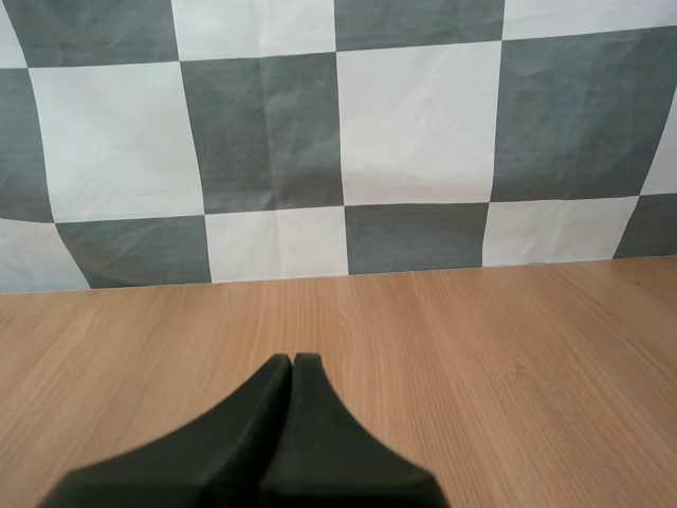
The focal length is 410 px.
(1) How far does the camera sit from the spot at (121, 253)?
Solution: about 18.1 inches
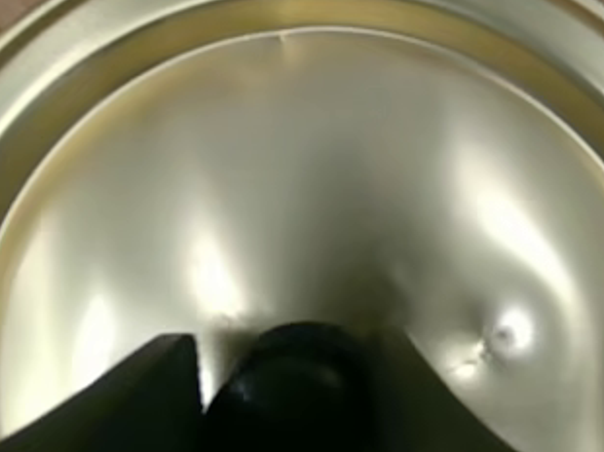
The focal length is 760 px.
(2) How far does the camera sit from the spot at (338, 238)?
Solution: about 5.9 inches
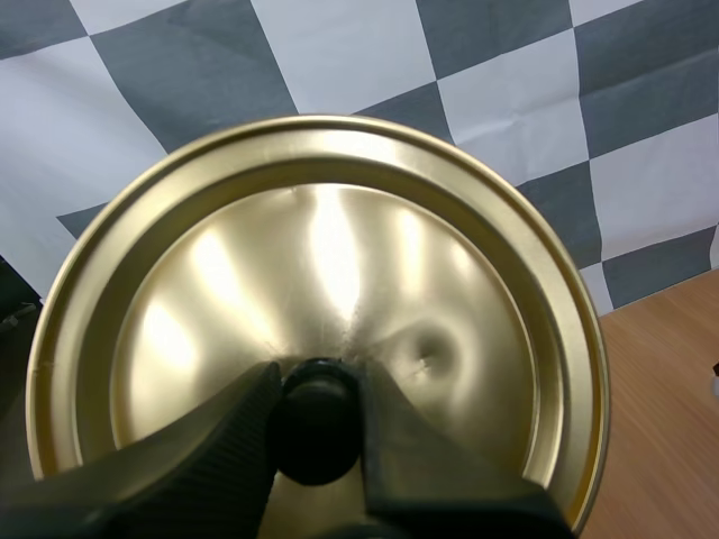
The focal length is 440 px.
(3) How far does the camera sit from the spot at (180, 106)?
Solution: about 18.0 inches
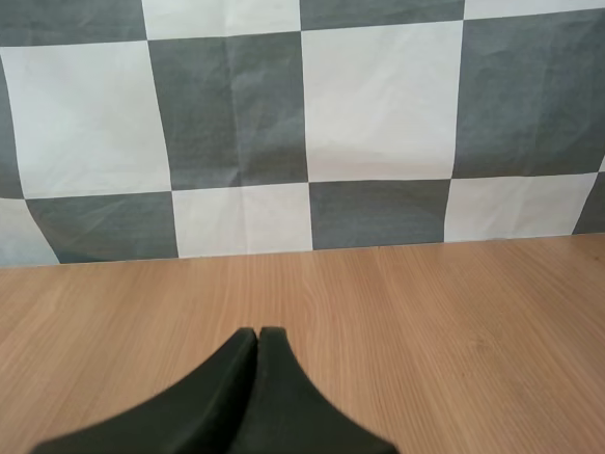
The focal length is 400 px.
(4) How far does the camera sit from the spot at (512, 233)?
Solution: about 18.6 inches
